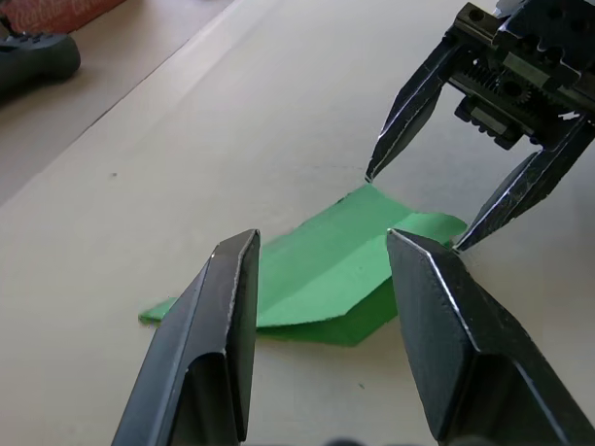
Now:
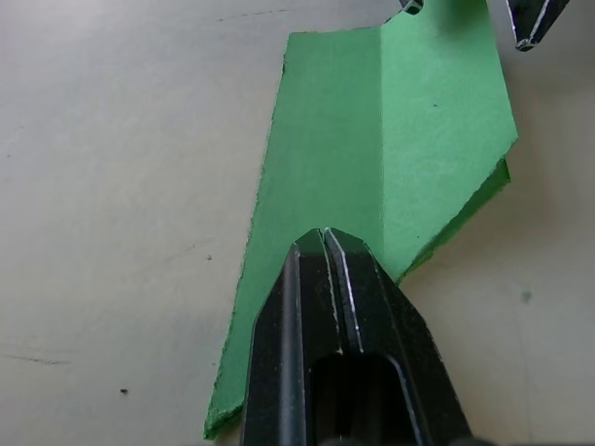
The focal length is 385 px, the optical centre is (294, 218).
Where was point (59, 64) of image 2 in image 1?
[209, 178]
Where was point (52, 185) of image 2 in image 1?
[196, 267]
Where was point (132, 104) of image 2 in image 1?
[253, 220]
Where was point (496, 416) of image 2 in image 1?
out of view
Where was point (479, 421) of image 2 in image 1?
out of view
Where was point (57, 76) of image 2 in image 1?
[207, 187]
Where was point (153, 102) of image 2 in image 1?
[267, 222]
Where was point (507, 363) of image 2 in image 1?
out of view
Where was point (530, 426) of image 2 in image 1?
out of view
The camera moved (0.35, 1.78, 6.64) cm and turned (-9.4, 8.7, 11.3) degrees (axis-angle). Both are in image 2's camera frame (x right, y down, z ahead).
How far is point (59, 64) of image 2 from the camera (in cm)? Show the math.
Same point in image 1: (209, 178)
Lens distortion: small
Corrected for the turn = (209, 178) rotated by (9.4, -8.7, -11.3) degrees = (129, 134)
Disparity in x = 129 - 59 = 70 px
Pixels from centre = 129 - 294 = -165 px
Depth = (focal length * move right - pixels from centre * move ahead) / disparity = (385 * 0.35 - (-165) * 6.64) / 70 = (134.75 - (-1095.6)) / 70 = 1230.35 / 70 = 17.6 cm
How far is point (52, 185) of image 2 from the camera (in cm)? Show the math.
Same point in image 1: (196, 267)
Lens distortion: small
Corrected for the turn = (196, 267) rotated by (9.4, -8.7, -11.3) degrees = (138, 230)
Disparity in x = 138 - 52 = 86 px
Pixels from centre = 138 - 294 = -156 px
Depth = (focal length * move right - pixels from centre * move ahead) / disparity = (385 * 0.35 - (-156) * 6.64) / 86 = (134.75 - (-1035.84)) / 86 = 1170.59 / 86 = 13.6 cm
